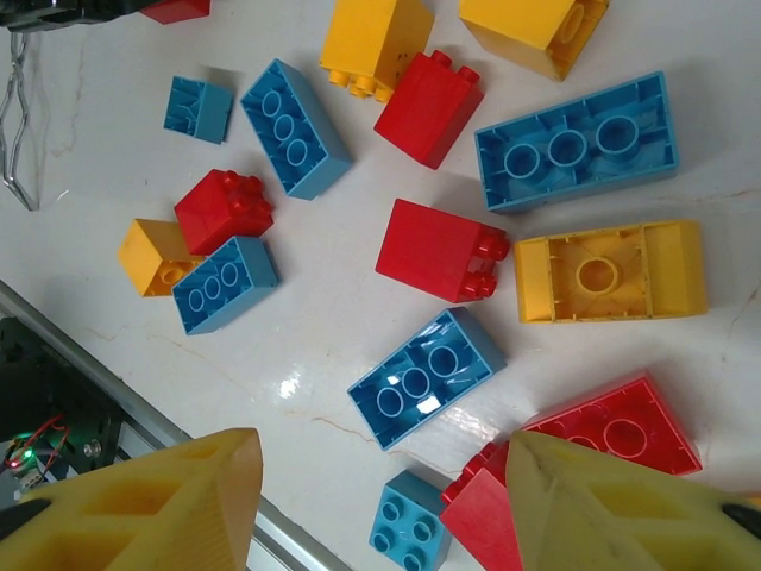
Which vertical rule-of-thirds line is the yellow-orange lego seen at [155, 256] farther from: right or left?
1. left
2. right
2
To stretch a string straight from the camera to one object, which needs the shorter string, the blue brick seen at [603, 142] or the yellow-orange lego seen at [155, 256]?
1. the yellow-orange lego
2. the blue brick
2
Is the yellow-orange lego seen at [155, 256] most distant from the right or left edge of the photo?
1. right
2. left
1
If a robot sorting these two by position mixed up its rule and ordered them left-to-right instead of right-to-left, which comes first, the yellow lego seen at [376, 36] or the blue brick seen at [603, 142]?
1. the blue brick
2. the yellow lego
2
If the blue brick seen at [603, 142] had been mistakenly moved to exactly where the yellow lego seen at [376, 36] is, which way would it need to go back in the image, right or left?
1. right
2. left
1
